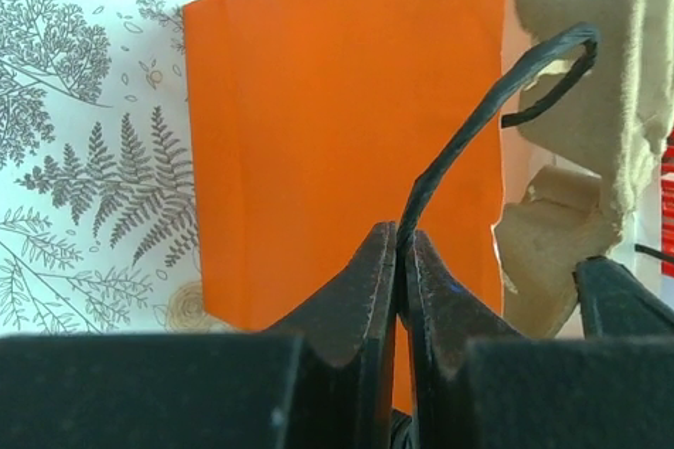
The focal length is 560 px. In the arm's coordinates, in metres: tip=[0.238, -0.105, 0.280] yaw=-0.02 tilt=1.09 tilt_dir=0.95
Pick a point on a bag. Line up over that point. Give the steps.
Bag: at (337, 65)
Spot straight below the gripper: (79, 186)
Error right in the image ≈ 0.051 m
Error up in the image ≈ 0.059 m
Image right, in the arm's axes = (cos(yaw), sin(yaw)) = (cos(-0.02), sin(-0.02)) = (1.000, -0.020)
Image up, in the arm's axes = (-sin(yaw), cos(yaw)) = (0.020, 1.000)
Move = error right × image right + error up × image up = 0.051 × (1.000, -0.020) + 0.059 × (0.020, 1.000) = (0.052, 0.058) m
Goal = tip + move = (0.238, -0.105) + (0.052, 0.058) = (0.290, -0.047) m
Length of the move = √(0.052² + 0.058²) = 0.078 m
Already lined up (within 0.02 m)? 0.078 ≥ 0.02, so no
